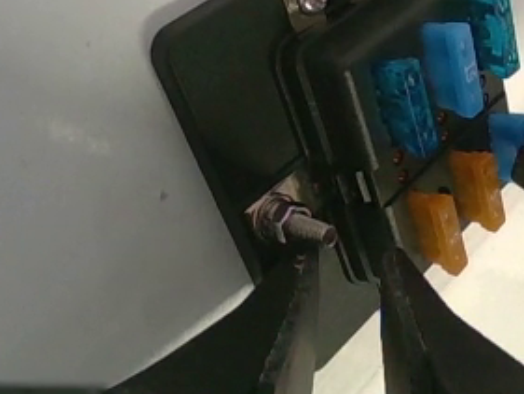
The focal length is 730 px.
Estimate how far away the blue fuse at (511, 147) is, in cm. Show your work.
Actual size ≈ 1.2 cm
Edges: (508, 113), (514, 169)
Size in the image = √((514 − 508)² + (169 − 113)²) = 56 px
Depth = focal length × actual size / size in the image = 730 × 1.2 / 56 = 15.6 cm
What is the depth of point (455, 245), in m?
0.147
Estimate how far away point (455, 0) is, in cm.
14.2
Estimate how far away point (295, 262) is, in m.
0.134
